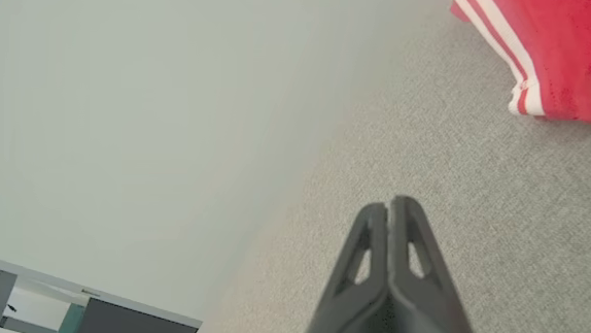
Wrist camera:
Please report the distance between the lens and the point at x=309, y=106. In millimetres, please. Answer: Approximately 803 millimetres.
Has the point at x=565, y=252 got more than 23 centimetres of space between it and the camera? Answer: No.
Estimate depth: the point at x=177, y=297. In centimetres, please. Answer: Approximately 100 centimetres.
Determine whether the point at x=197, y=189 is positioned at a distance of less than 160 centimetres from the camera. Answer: Yes.
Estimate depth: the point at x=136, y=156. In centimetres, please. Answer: Approximately 84 centimetres.
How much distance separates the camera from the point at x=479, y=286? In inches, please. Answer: Approximately 8 inches.
